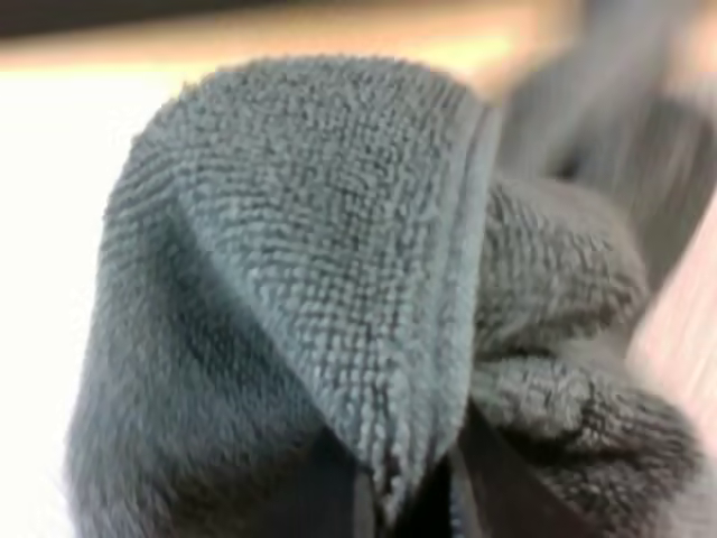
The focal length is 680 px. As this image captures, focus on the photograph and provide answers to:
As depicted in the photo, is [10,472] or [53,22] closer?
[10,472]

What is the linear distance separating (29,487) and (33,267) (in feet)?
0.374

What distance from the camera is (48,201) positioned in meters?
0.381

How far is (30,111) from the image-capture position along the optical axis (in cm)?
40.9

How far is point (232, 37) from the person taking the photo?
408 mm

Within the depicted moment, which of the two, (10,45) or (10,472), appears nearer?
(10,472)

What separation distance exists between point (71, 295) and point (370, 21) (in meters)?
0.224

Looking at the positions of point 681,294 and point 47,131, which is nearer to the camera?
point 681,294

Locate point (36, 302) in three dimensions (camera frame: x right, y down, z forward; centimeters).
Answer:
(-17.4, 1.2, 36.2)

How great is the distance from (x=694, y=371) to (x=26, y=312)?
32.5 cm

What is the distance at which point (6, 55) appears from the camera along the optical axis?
0.431 metres

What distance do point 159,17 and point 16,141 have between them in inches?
4.50

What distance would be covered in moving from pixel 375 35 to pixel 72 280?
8.44 inches

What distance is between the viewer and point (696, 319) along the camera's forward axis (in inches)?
11.57

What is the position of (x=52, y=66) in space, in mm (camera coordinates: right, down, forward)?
(-194, -131, 423)

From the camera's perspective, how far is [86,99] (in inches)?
16.11

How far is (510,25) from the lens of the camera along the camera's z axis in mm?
372

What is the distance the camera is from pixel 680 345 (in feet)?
0.957

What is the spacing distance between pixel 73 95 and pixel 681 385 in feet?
1.197

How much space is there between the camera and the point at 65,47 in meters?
0.428

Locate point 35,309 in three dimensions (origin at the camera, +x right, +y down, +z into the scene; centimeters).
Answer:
(-17.4, 1.6, 36.1)
